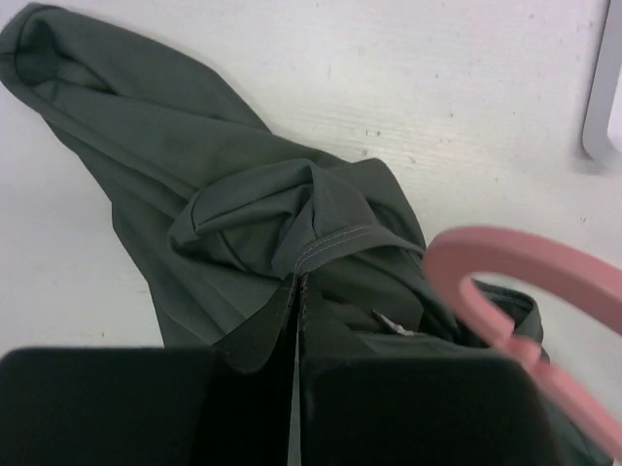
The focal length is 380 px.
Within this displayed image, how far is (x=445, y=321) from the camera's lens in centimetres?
26.7

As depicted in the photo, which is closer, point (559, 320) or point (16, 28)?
point (16, 28)

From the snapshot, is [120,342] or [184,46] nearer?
[184,46]

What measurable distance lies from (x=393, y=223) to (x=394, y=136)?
0.214 feet

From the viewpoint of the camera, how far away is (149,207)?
0.775 feet

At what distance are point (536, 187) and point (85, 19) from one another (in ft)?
1.019

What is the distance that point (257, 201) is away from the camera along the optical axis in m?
0.232

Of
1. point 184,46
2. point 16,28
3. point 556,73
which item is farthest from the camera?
point 556,73

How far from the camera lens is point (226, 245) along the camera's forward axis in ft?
0.775

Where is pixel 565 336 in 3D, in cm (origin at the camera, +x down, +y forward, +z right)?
(7.9, 29.6, 19.6)

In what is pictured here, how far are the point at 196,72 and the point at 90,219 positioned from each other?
121 millimetres

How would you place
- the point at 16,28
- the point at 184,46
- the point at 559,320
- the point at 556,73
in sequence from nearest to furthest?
the point at 16,28 < the point at 184,46 < the point at 556,73 < the point at 559,320

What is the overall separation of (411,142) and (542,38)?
116 mm

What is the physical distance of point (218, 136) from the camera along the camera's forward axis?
226 millimetres

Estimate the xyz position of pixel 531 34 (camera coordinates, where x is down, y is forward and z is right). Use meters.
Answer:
(-0.139, 0.258, 0.148)

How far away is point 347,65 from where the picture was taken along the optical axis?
0.824 feet

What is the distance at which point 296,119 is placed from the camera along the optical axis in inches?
10.00

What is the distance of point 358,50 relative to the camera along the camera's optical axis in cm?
25.0

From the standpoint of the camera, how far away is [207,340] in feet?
0.827

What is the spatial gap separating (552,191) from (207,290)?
0.256 metres

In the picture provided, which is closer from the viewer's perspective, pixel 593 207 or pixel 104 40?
pixel 104 40

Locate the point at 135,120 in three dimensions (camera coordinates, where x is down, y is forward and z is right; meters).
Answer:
(-0.066, 0.216, -0.105)

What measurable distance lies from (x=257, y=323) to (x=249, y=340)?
14 mm
